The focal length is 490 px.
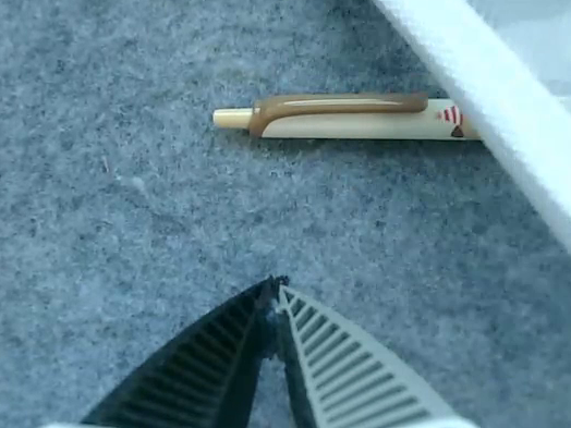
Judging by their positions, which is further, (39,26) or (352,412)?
(39,26)

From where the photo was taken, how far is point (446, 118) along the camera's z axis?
157mm

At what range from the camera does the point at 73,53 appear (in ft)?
0.640

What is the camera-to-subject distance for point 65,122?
0.630 ft

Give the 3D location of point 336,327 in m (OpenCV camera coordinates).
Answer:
(0.011, 0.026, 0.110)

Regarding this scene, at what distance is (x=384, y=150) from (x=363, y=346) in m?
0.088

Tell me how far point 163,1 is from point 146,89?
0.036m

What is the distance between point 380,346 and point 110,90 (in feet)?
0.479

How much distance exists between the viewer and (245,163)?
7.08 inches

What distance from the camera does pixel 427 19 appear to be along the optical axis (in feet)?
0.465

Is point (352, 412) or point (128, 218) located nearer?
point (352, 412)

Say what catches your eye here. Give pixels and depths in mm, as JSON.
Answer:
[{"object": "cream-and-brown pen", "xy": [343, 118], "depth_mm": 163}]

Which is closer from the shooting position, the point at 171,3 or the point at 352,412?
the point at 352,412

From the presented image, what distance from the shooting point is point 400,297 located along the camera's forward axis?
163mm

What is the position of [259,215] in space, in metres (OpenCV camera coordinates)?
(-0.009, 0.000, 0.176)

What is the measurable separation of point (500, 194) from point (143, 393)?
12.7cm

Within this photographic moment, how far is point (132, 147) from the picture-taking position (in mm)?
187

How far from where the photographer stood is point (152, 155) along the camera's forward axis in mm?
185
